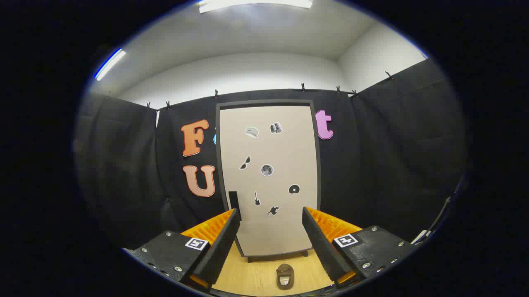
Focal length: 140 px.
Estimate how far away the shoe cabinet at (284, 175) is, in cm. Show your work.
Real span ≈ 34.5 cm
Edge pixels: (223, 181), (318, 173)
Apparent span = √((318 − 223)² + (181 − 173)²) = 95 px
Depth = focal length × real span / apparent span = 140 × 34.5 / 95 = 50.8 cm
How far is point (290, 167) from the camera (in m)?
0.471
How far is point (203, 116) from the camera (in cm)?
101.6
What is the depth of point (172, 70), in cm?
109.1
